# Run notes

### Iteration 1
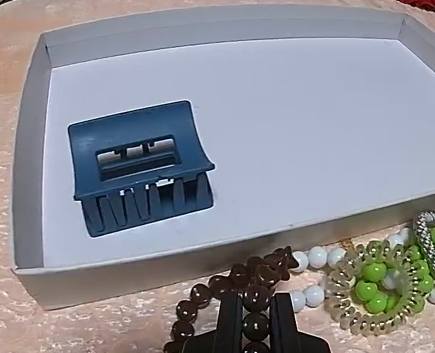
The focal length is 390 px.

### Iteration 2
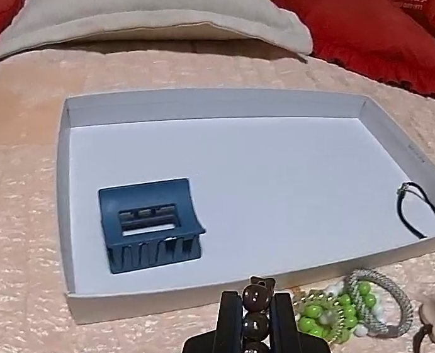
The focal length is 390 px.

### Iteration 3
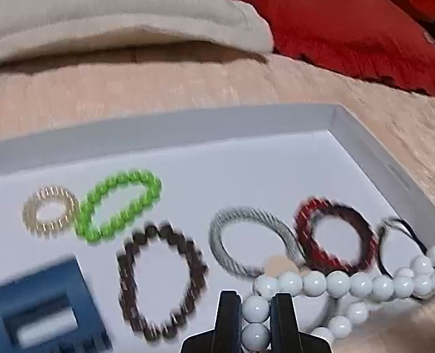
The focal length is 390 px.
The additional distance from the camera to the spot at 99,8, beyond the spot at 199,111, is 6.6 cm.
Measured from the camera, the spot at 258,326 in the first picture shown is 11.5 cm away.
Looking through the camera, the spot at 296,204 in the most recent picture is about 29.3 cm away.
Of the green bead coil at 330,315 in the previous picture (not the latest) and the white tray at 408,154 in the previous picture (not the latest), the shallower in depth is the green bead coil.
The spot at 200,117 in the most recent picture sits 31.9 cm from the camera.
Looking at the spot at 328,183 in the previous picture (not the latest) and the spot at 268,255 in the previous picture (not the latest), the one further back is the spot at 328,183 in the previous picture (not the latest).
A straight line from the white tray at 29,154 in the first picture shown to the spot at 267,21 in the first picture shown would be 21.8 cm long.
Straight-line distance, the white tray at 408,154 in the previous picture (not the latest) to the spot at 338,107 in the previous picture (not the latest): 10.0 cm.
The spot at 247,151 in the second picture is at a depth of 35.6 cm.
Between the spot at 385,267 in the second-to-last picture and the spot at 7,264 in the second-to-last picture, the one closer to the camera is the spot at 7,264 in the second-to-last picture.
